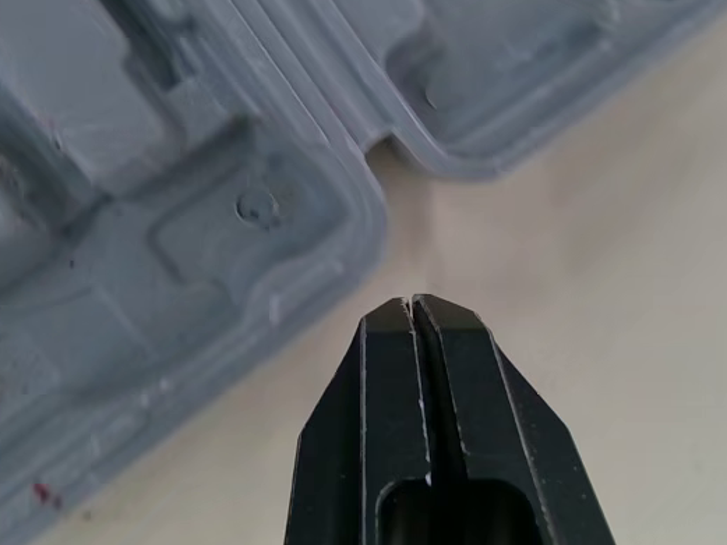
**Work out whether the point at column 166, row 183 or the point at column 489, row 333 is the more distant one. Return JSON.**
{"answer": "point at column 166, row 183"}

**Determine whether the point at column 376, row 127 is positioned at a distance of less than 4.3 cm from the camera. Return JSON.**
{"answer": false}

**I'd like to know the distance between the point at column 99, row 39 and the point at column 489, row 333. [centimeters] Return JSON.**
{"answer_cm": 8.3}

